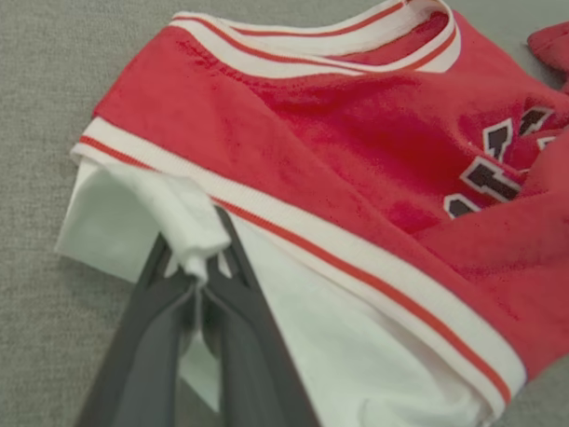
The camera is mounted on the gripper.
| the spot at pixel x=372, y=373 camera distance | 13cm |
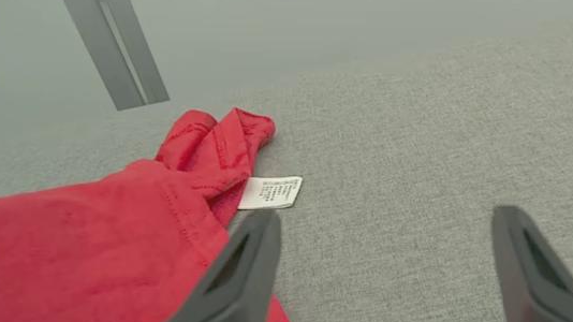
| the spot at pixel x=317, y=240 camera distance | 26cm |
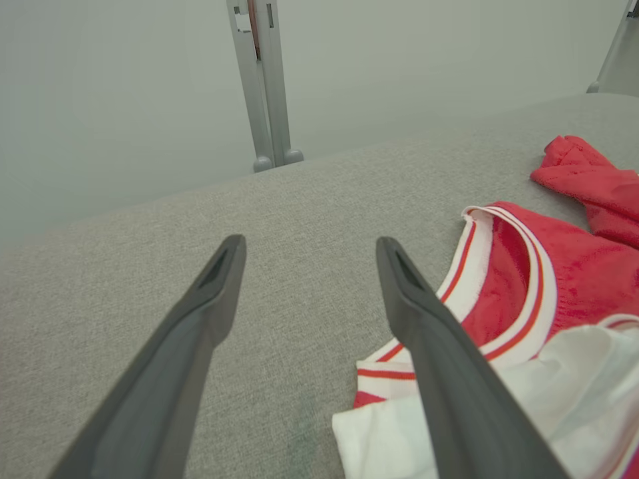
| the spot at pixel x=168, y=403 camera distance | 6cm |
